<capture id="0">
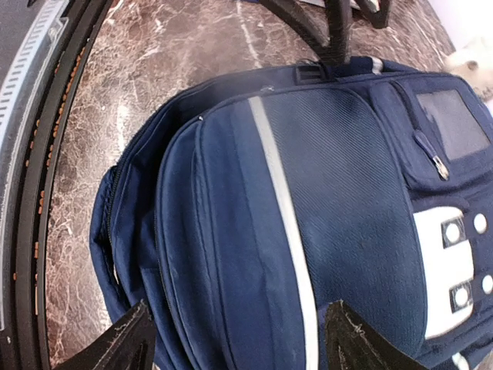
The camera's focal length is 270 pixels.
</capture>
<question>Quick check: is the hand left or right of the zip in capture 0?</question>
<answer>Left.</answer>
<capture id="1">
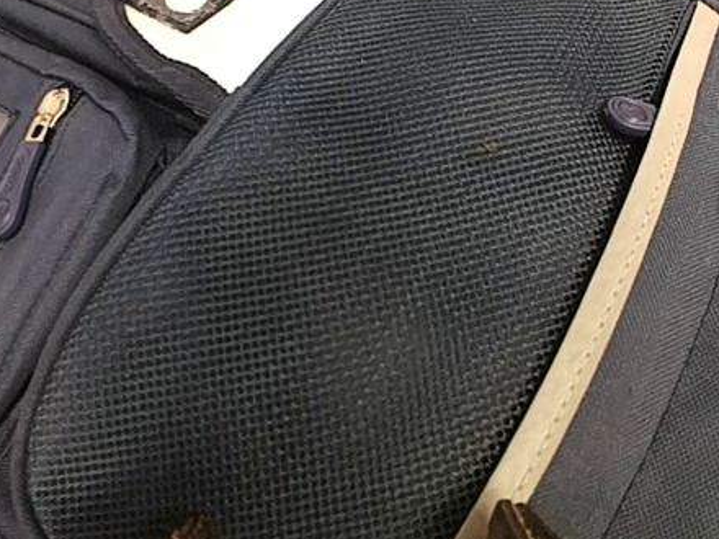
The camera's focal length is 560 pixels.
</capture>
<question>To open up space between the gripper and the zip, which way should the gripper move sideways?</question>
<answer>Right.</answer>
